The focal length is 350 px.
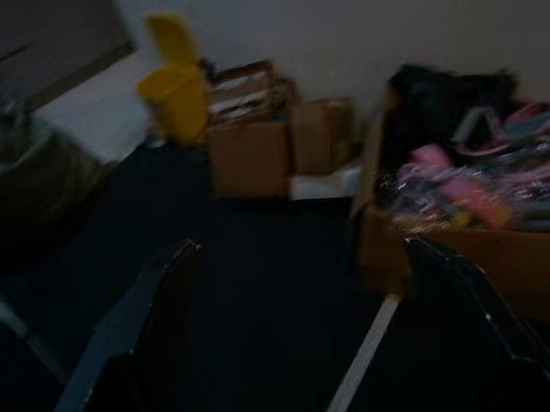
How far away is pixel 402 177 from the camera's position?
0.727m

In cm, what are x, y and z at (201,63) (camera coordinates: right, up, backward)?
(-23.7, 42.7, -107.1)

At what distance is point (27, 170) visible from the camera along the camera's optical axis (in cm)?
107.9

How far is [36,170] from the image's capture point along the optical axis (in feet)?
3.626

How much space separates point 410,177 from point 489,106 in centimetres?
26.6

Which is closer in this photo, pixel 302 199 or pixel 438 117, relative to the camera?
pixel 438 117

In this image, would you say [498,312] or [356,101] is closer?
[498,312]

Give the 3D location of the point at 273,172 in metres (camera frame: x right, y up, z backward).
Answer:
(-0.017, 0.095, -1.046)

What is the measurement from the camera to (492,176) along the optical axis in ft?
2.320

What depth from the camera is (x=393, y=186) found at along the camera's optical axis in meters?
0.733

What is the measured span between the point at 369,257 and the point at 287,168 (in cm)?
40.3

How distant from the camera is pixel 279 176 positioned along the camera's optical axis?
104.9 cm

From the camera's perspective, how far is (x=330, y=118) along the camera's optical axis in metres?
0.966

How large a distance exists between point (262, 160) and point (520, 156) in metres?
0.627

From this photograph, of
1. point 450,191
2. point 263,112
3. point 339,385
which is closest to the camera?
point 450,191

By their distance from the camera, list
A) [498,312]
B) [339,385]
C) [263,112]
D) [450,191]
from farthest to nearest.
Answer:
[263,112], [339,385], [450,191], [498,312]

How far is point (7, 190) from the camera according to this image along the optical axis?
41.26 inches

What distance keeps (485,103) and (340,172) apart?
390 millimetres

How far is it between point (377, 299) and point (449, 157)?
1.245ft

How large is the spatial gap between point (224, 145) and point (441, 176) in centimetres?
61.1

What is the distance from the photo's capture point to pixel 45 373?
34.76 inches

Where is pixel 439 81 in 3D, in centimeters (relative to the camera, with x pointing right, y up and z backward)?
(36.5, 28.1, -80.2)

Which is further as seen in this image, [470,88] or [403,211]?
[470,88]
